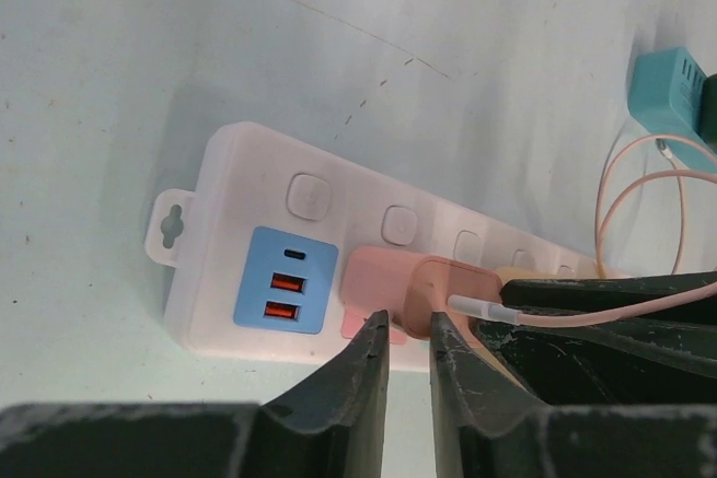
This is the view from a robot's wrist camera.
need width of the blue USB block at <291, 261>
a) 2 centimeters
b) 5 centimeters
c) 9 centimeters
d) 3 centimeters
d

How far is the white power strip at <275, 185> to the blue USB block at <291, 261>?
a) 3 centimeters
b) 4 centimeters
a

